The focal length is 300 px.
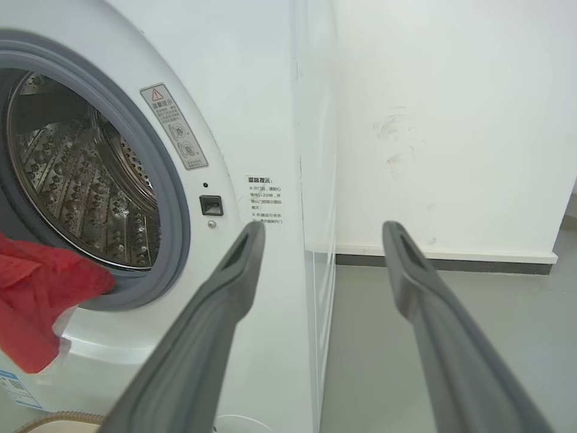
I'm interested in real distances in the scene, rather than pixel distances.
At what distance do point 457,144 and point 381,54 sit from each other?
0.32 m

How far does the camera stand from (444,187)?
82.3 centimetres

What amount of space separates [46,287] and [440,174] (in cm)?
86.8

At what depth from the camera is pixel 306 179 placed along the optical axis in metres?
0.30

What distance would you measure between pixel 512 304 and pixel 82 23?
1027 millimetres

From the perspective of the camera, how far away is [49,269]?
0.35 meters

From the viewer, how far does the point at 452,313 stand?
71mm

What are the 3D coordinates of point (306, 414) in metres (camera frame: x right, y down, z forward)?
(0.027, 0.290, 0.431)

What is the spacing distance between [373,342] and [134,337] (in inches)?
20.53

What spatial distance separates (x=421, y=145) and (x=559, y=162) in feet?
1.23

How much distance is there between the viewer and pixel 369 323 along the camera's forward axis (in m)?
0.77

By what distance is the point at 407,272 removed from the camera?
0.09 metres

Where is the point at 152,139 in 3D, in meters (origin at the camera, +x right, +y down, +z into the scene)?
(-0.133, -0.076, 0.305)

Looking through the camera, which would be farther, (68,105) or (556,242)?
(556,242)

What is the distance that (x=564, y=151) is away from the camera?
2.308 ft

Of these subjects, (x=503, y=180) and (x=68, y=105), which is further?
(x=503, y=180)

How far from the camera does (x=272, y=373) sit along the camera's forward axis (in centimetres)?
39.9

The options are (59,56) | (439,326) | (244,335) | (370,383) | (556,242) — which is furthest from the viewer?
(556,242)

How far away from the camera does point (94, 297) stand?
43.4 centimetres

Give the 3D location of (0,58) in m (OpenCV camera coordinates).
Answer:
(-0.282, -0.154, 0.300)

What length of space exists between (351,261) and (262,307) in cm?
71.0

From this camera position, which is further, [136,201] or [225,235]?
[136,201]

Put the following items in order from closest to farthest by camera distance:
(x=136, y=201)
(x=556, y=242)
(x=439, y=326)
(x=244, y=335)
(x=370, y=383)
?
(x=439, y=326), (x=244, y=335), (x=370, y=383), (x=136, y=201), (x=556, y=242)
